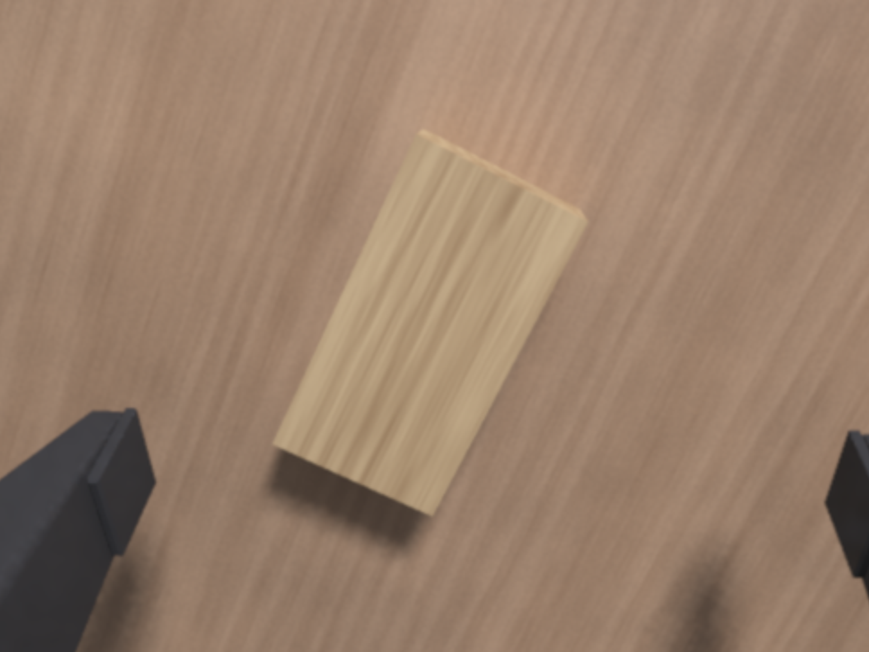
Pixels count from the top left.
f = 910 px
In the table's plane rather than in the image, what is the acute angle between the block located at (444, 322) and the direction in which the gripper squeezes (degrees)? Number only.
65
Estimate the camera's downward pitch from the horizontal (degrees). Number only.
75
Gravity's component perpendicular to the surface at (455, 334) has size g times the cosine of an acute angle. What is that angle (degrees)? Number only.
0
